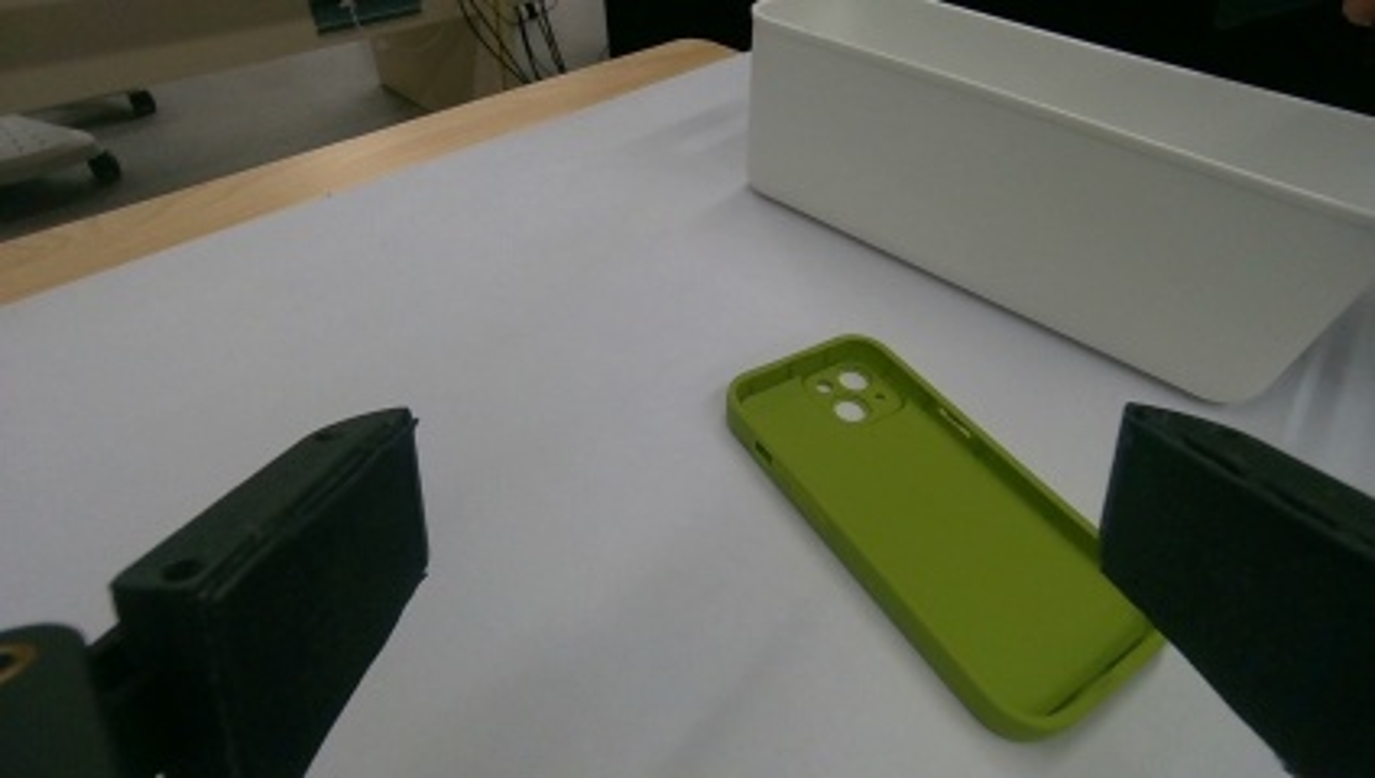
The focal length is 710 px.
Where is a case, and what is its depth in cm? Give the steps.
Position in the image: (932, 523)
Opposite edges: (802, 351), (1101, 701)
Size in pixels = sqrt((1101 - 802)^2 + (701 - 351)^2) = 460 px
Real size: about 15.3 cm
Depth = focal length * real size / size in pixels = 710 * 15.3 / 460 = 23.6 cm
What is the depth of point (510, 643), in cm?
20.3
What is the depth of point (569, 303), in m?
0.318
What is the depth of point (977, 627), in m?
0.213
